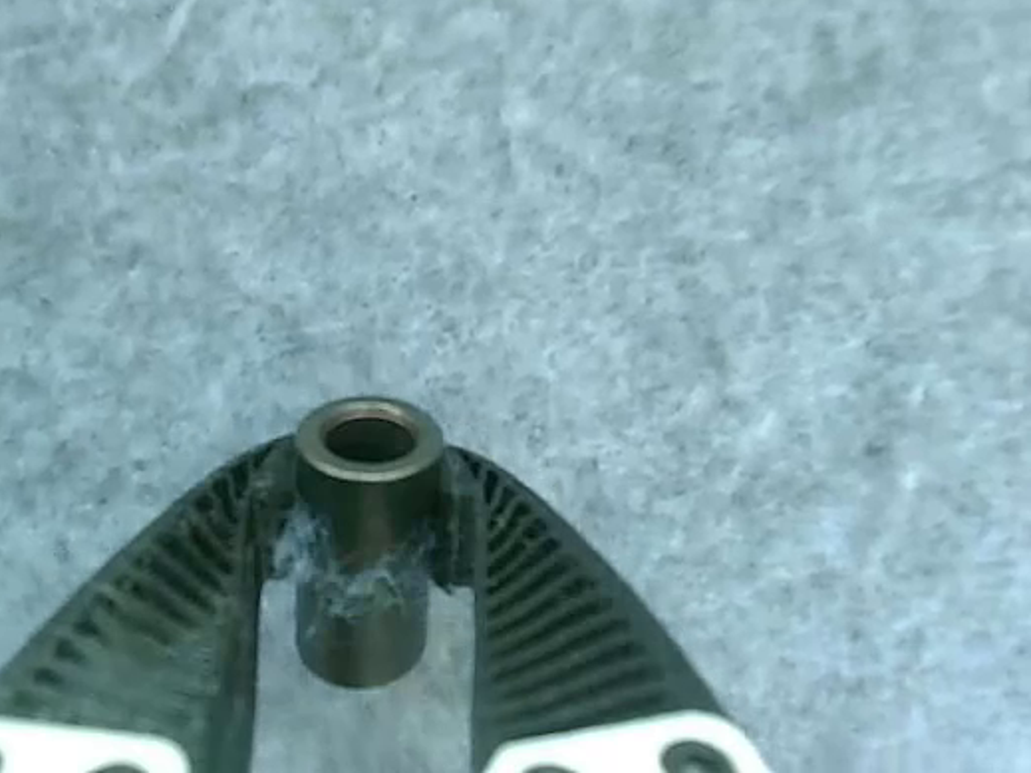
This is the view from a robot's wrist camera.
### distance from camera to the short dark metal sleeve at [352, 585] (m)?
Roughly 0.112 meters.

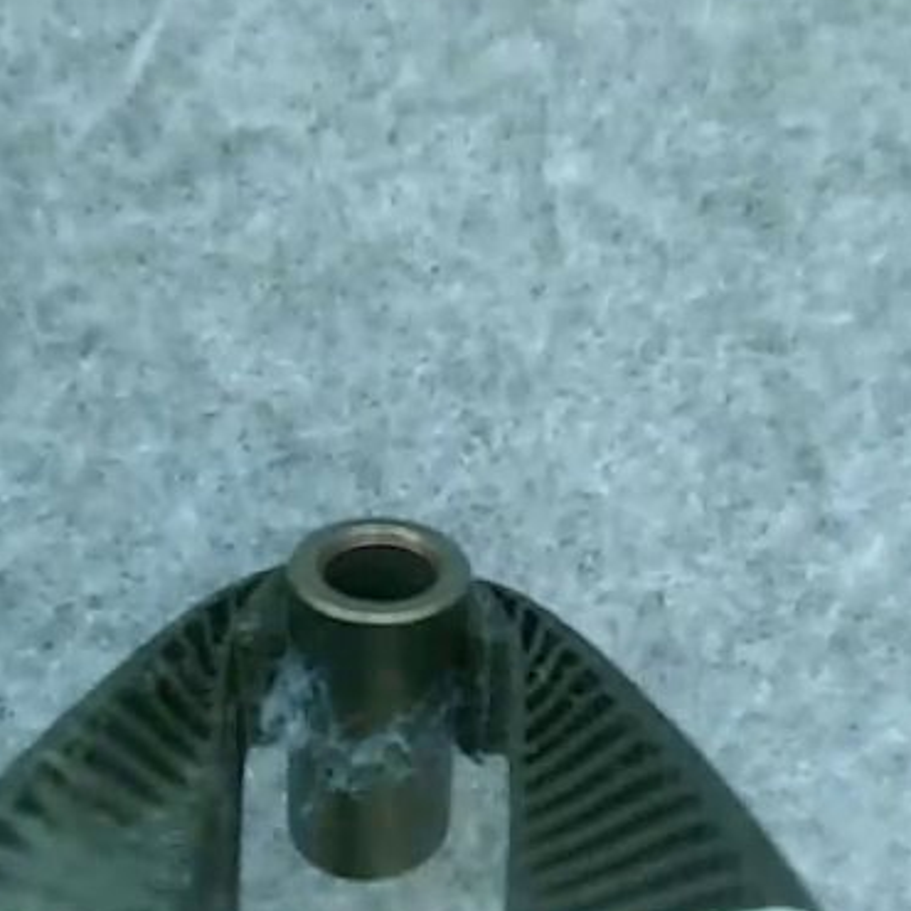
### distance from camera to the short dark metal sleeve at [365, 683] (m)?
Roughly 0.109 meters.

